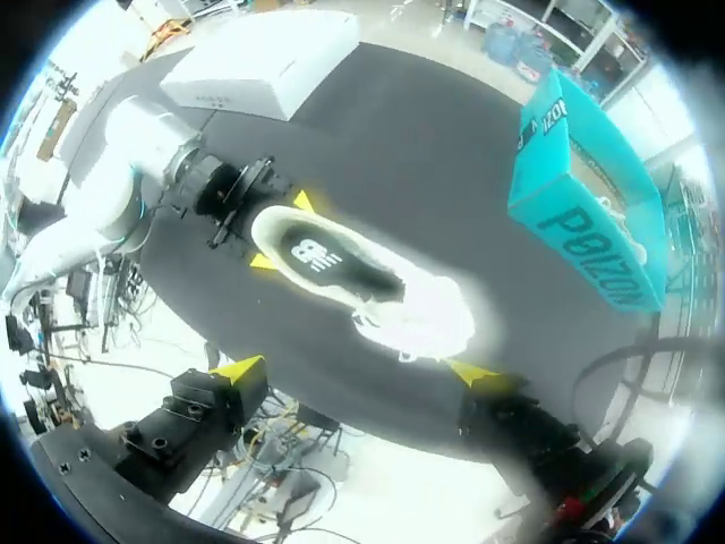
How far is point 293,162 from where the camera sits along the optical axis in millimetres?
338

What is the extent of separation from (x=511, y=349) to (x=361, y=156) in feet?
1.25

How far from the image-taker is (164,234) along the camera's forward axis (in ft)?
1.14

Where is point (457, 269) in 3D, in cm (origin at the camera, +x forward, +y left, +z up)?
(31.7, -14.4, 0.8)

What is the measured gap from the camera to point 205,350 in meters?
1.07

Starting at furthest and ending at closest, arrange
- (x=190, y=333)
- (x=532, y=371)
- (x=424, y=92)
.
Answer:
1. (x=190, y=333)
2. (x=424, y=92)
3. (x=532, y=371)

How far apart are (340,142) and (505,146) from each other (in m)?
0.30

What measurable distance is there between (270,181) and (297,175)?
0.241ft

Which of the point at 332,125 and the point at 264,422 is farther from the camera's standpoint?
the point at 264,422

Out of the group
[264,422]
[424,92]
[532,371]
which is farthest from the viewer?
[264,422]

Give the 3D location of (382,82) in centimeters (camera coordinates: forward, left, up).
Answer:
(34.2, -5.2, 36.5)

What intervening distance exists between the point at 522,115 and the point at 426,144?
0.855 ft

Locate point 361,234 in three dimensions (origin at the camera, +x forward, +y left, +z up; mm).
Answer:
(327, -9, 56)

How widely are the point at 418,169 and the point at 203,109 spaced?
0.49 meters

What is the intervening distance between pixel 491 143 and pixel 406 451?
1362 mm

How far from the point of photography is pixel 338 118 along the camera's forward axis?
1.116ft

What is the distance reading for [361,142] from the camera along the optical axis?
33.5 cm

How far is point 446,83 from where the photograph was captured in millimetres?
337

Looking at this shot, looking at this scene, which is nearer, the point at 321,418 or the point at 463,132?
the point at 463,132

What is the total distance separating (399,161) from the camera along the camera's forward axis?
0.33 m

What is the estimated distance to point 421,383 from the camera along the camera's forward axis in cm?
31.0

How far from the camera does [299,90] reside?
31.3 cm

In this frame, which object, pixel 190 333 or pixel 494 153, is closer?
pixel 494 153
